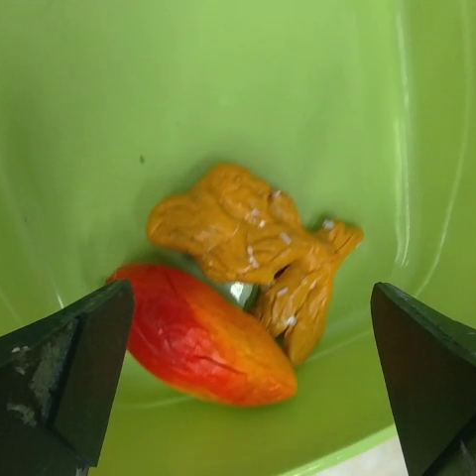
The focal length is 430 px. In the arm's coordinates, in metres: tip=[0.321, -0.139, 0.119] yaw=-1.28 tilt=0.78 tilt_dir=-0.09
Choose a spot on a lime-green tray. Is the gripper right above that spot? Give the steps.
Lime-green tray: pixel (51, 111)
Spot straight below the gripper: (197, 252)
Error right in the picture ≈ -0.068 m
Error up in the picture ≈ 0.070 m
Picture right, in the arm's axes = (cos(yaw), sin(yaw)) = (cos(-1.28), sin(-1.28)) = (0.287, -0.958)
Picture up, in the arm's axes = (-sin(yaw), cos(yaw)) = (0.958, 0.287)
Move = error right × picture right + error up × picture up = -0.068 × (0.287, -0.958) + 0.070 × (0.958, 0.287) = (0.048, 0.085) m
Target = tip + move = (0.321, -0.139) + (0.048, 0.085) = (0.369, -0.054) m
Distance to move = √(0.048² + 0.085²) = 0.098 m
Lined up (within 0.02 m)? 0.098 ≥ 0.02, so no
